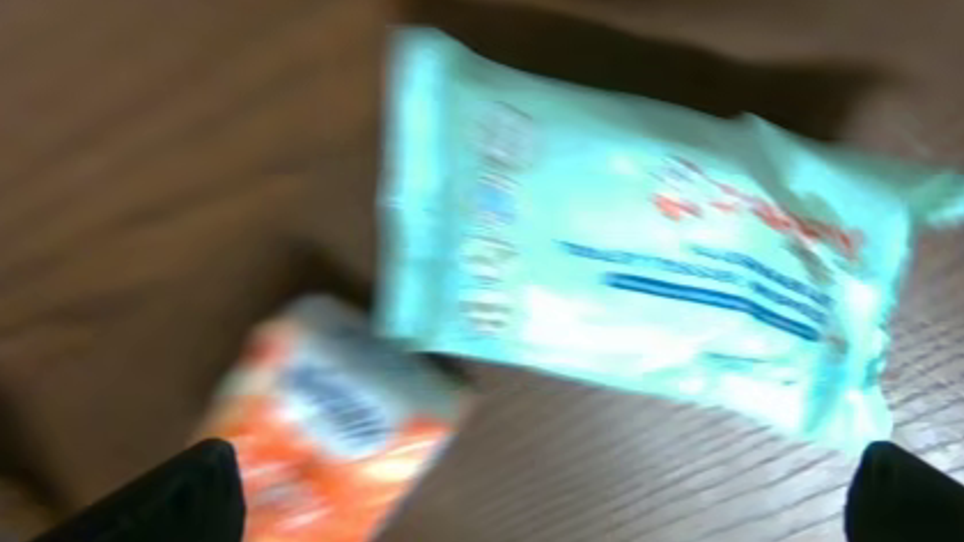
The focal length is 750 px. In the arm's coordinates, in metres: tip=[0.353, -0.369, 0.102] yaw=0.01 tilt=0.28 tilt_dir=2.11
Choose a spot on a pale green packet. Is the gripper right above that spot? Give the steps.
Pale green packet: pixel (648, 246)
Where the gripper would land: (582, 298)
Offset right in the picture ≈ 0.014 m
Offset up in the picture ≈ 0.014 m
Picture right, in the arm's axes = (cos(yaw), sin(yaw)) = (cos(0.01), sin(0.01)) = (1.000, 0.010)
Picture up, in the arm's axes = (-sin(yaw), cos(yaw)) = (-0.010, 1.000)
Move = offset right · picture right + offset up · picture up = 0.014 · (1.000, 0.010) + 0.014 · (-0.010, 1.000) = (0.014, 0.014) m
Target = tip + move = (0.353, -0.369) + (0.014, 0.014) = (0.367, -0.355) m
Distance to move = √(0.014² + 0.014²) = 0.01980 m
Lined up (within 0.02 m)? 0.01980 < 0.02, so yes
